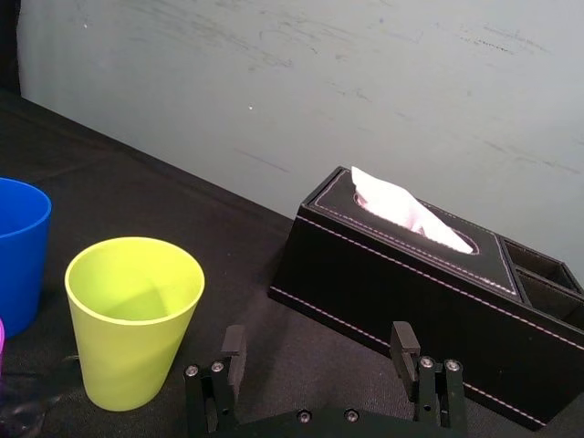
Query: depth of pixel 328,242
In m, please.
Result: Maybe 0.275 m.
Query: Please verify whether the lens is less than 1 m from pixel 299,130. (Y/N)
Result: Y
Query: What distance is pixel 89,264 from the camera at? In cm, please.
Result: About 18.2 cm from the camera.
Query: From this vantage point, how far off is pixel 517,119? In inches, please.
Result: About 21.4 in.
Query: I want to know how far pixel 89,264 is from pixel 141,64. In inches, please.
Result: That's roughly 26.7 in.
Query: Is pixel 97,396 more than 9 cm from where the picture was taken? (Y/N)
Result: Y
